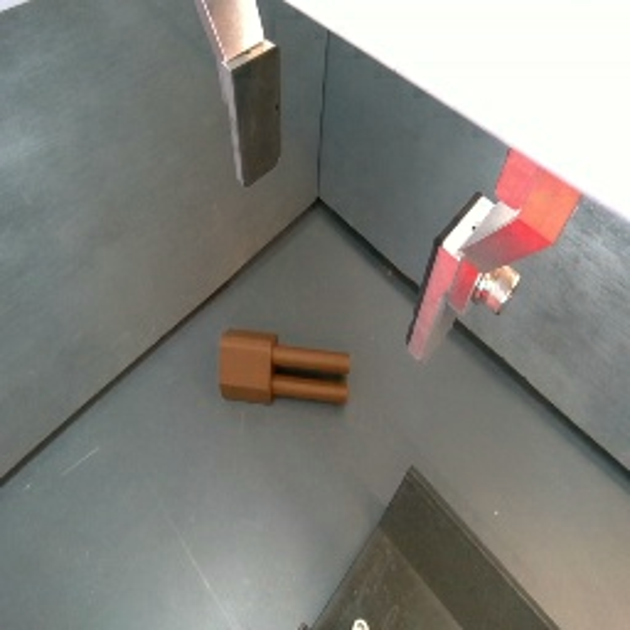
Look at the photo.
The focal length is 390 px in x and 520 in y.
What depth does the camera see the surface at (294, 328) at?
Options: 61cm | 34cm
34cm
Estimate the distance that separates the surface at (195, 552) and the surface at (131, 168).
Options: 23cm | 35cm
23cm
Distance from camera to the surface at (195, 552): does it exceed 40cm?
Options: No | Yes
No
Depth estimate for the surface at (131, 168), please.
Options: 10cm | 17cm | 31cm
31cm
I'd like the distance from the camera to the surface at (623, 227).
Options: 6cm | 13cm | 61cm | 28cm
28cm
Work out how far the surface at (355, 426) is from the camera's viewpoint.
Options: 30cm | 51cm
30cm
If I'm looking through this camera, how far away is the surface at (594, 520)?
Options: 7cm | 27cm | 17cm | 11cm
27cm
